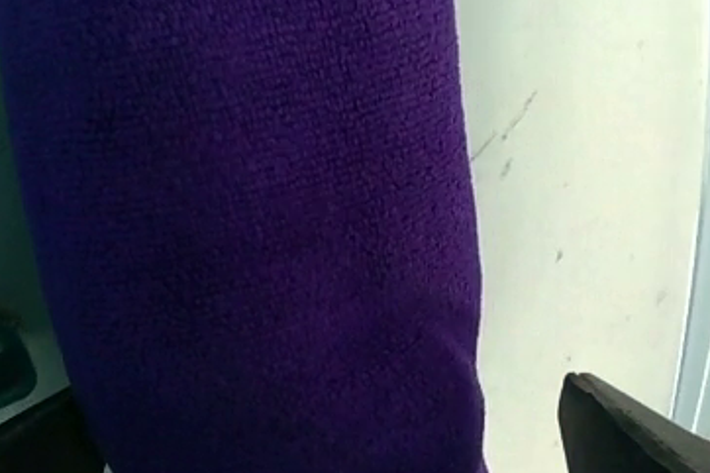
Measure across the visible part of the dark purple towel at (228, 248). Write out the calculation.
Real span ≈ 6.8 cm
Opposite edges: (39, 266), (474, 225)
Span in the image = sqrt((474 - 39)^2 + (266 - 225)^2) = 437 px
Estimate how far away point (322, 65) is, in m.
0.105
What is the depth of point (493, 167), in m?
0.236
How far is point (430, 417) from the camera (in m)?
0.125
